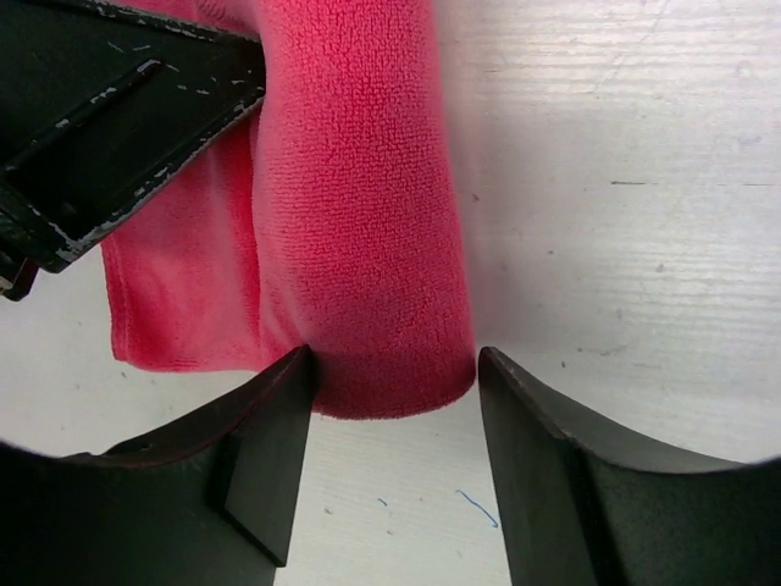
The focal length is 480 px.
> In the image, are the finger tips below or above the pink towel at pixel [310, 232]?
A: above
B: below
B
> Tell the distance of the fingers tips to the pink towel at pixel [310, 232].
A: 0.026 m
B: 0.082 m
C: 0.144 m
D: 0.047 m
D
